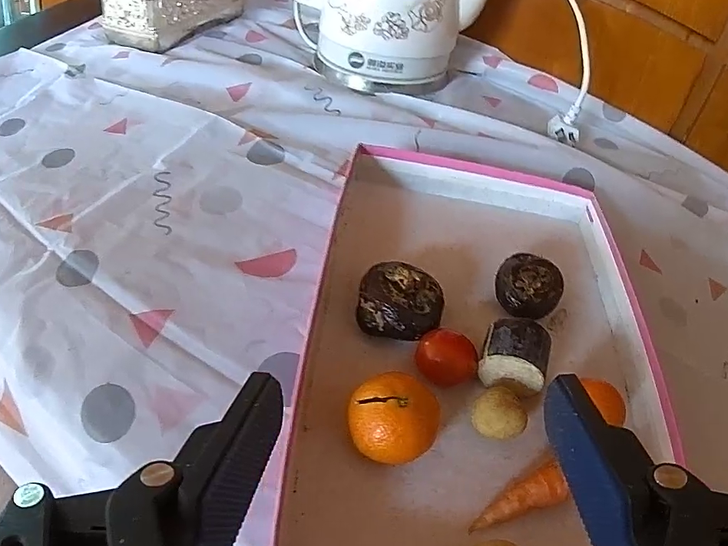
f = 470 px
If both were the same real size, which would look bigger in the photo: the white kettle or the red tomato seen at (447, 358)?
The red tomato
Towing the red tomato seen at (447, 358) and the white kettle away from the lens together, is the white kettle the trailing one?
No
